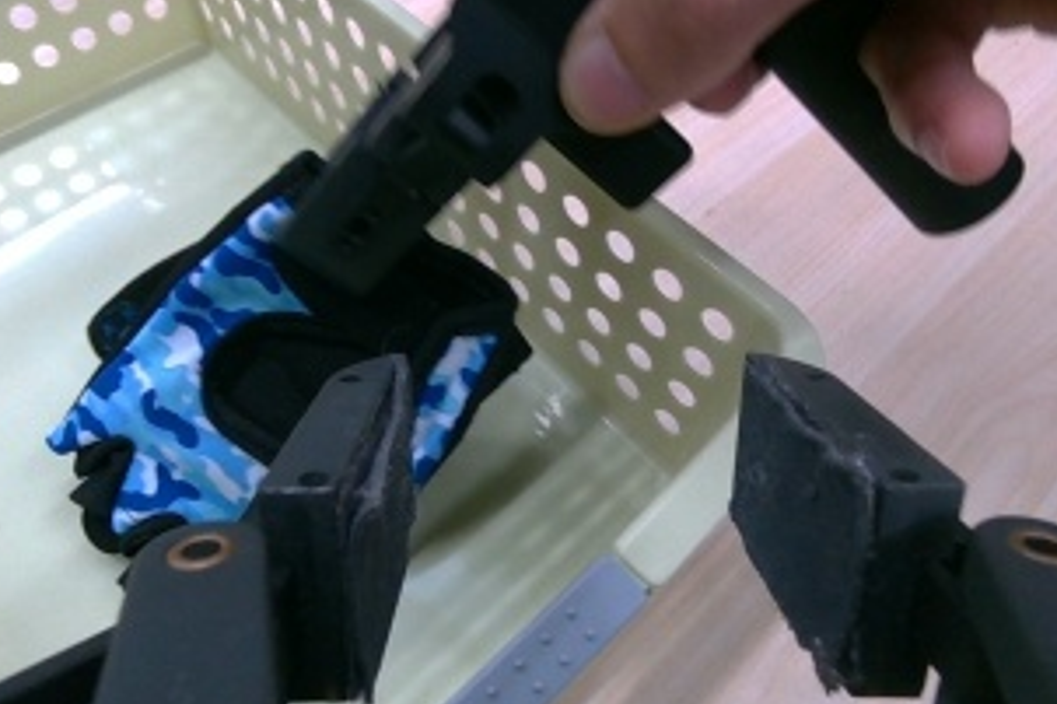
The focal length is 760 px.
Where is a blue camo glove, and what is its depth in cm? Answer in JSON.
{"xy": [222, 337], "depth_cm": 19.0}
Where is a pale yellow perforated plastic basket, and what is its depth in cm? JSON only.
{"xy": [19, 141], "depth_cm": 28.3}
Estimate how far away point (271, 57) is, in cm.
27.7
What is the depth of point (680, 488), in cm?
13.7
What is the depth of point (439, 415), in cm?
18.3
